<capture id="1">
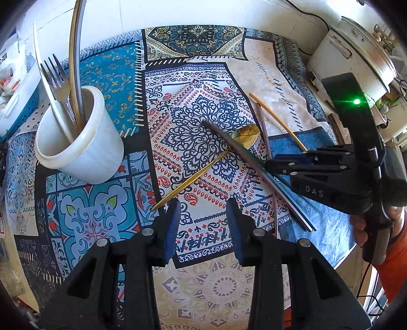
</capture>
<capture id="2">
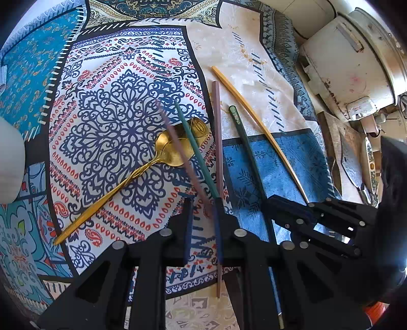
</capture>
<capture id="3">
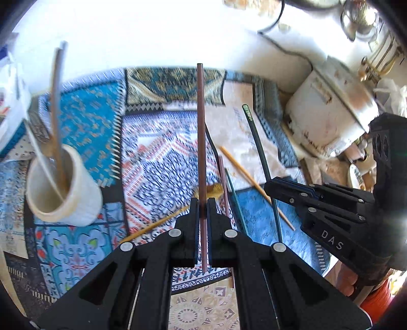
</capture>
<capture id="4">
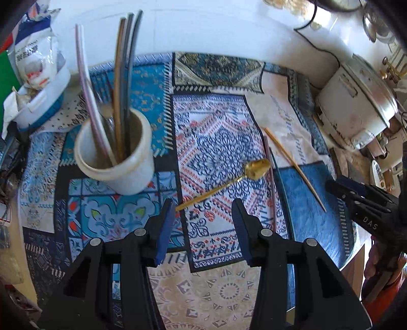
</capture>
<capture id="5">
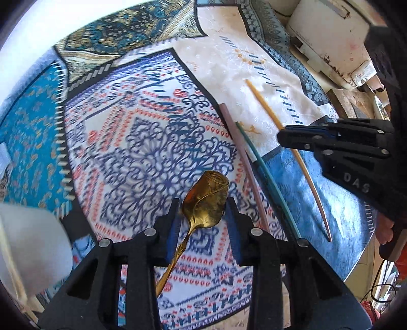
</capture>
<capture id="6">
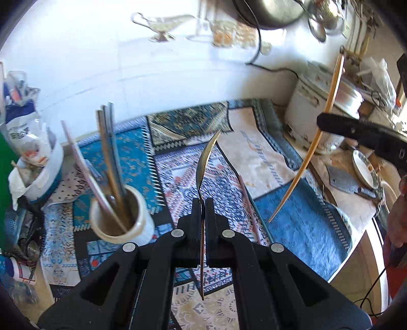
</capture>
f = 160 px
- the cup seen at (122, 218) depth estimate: 21.7 centimeters
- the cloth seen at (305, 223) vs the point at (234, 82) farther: the point at (234, 82)
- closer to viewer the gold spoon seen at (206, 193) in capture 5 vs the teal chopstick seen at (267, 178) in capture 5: the gold spoon
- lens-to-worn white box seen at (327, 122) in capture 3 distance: 29.5 centimeters
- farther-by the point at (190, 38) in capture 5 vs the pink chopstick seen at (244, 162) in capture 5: 3.9 centimeters
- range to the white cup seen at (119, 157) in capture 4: 17.8 centimeters
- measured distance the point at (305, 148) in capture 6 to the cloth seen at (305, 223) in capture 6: 27.9 centimeters
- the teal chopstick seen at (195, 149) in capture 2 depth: 13.4 centimeters
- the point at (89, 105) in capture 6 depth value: 29.0 centimeters
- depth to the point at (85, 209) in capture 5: 11.5 centimeters
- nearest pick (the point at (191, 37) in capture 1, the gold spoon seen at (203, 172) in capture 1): the gold spoon seen at (203, 172) in capture 1
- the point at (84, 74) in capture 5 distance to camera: 15.1 centimeters
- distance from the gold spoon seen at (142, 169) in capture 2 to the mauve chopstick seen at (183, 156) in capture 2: 3.6 centimeters
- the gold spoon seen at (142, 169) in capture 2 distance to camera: 12.0 centimeters
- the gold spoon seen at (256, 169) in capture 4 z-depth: 25.0 centimeters
